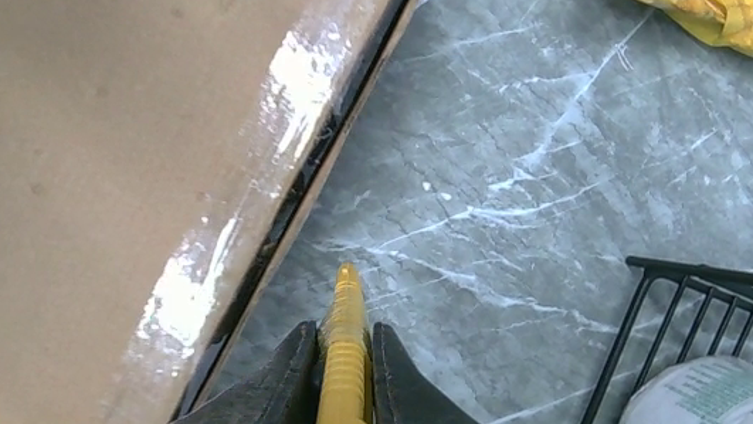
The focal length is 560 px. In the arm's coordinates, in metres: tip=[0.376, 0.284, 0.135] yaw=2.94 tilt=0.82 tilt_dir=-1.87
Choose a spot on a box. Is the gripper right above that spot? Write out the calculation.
Box: at (131, 104)
Spot straight below the gripper: (343, 336)
Error right in the image ≈ -0.070 m
Error up in the image ≈ 0.071 m
Image right, in the arm's axes = (cos(yaw), sin(yaw)) = (cos(2.94), sin(2.94)) = (-0.980, 0.200)
Image up, in the arm's axes = (-sin(yaw), cos(yaw)) = (-0.200, -0.980)
Move = error right * image right + error up * image up = -0.070 * (-0.980, 0.200) + 0.071 * (-0.200, -0.980) = (0.054, -0.084) m
New position = tip + move = (0.376, 0.284) + (0.054, -0.084) = (0.430, 0.200) m
Length of the move = sqrt(0.054^2 + (-0.084)^2) = 0.100 m
Lined up (within 0.02 m)? 0.100 >= 0.02, so no
